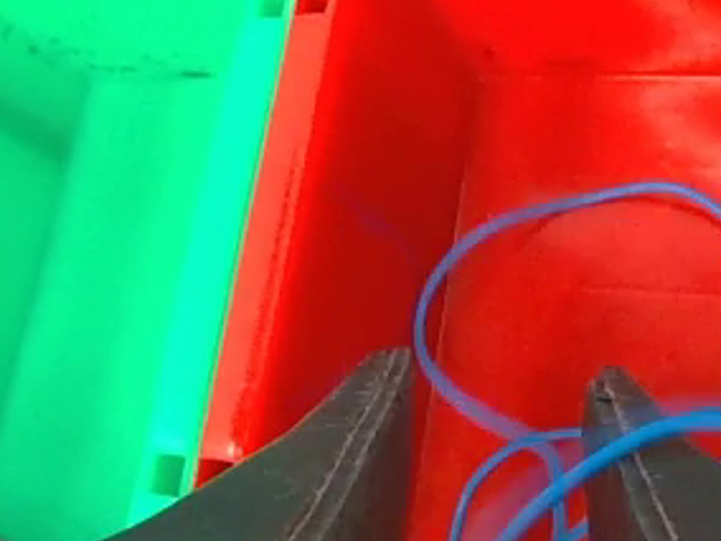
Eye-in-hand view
[request] Does the camera see the spot at pixel (138, 212) at a greater distance than the spot at pixel (328, 252)?
(a) Yes (b) No
[reply] (a)
[request] If I'm looking through this camera, how far away is the spot at pixel (92, 532)?
(a) 12.9 cm (b) 25.9 cm (c) 51.8 cm (d) 103.6 cm
[reply] (b)
[request] From where this photo was taken, how far away is the spot at pixel (85, 468)?
(a) 26.5 cm (b) 12.5 cm (c) 5.9 cm
[reply] (a)
[request] Please tell me the depth of the spot at pixel (633, 13) as seen from the camera.
(a) 21.0 cm (b) 9.9 cm
[reply] (a)
